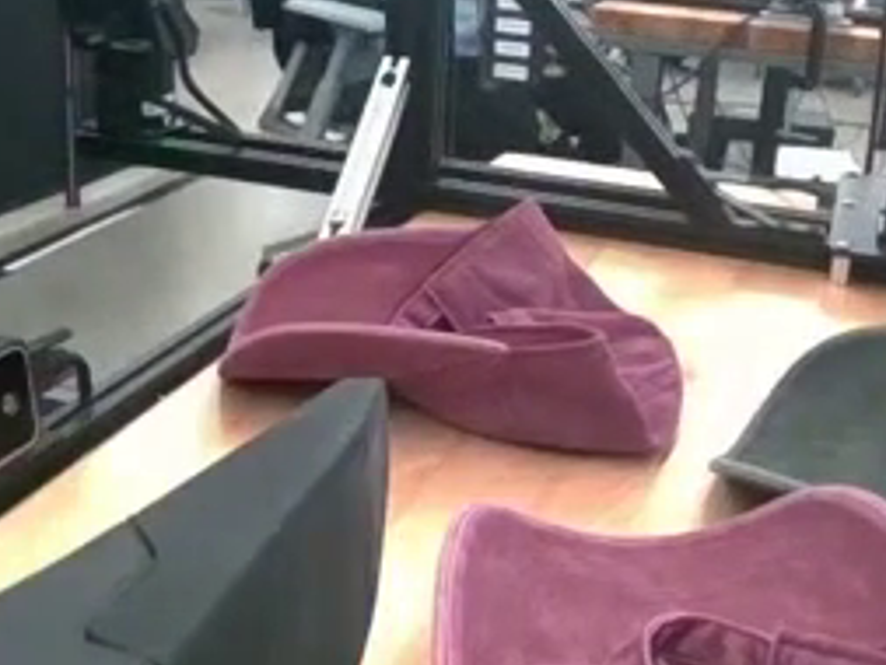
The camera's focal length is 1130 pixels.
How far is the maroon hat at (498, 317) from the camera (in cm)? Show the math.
Actual size ≈ 20.5 cm
Edge pixels: (279, 269), (672, 355)
Size in the image = √((672 − 279)² + (355 − 269)²) = 402 px
Distance from the camera = focal length × actual size ÷ size in the image = 1130 × 20.5 ÷ 402 = 57.6 cm
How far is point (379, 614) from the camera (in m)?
0.395
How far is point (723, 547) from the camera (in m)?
0.404
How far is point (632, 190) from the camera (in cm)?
81.2
